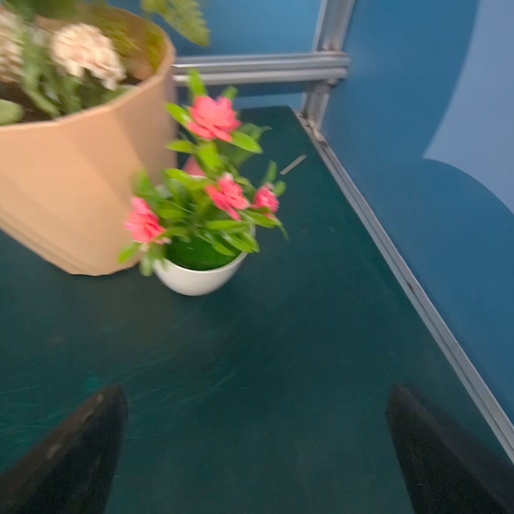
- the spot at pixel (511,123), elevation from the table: 16.4 centimetres
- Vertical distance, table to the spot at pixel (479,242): 6.4 centimetres
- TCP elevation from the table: 17.8 centimetres
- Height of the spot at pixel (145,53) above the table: 17.4 centimetres
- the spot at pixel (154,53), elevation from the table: 17.6 centimetres
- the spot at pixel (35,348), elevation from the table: 0.0 centimetres
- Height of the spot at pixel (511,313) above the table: 4.0 centimetres
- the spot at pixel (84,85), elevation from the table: 17.6 centimetres
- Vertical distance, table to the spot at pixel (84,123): 17.6 centimetres
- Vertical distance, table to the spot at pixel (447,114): 13.5 centimetres
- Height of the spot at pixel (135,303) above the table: 0.0 centimetres
